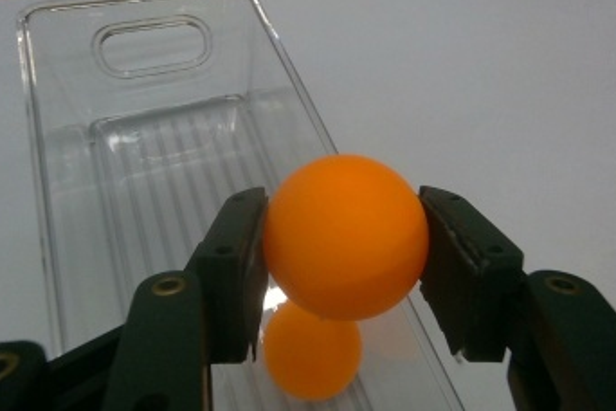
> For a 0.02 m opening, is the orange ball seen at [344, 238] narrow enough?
no
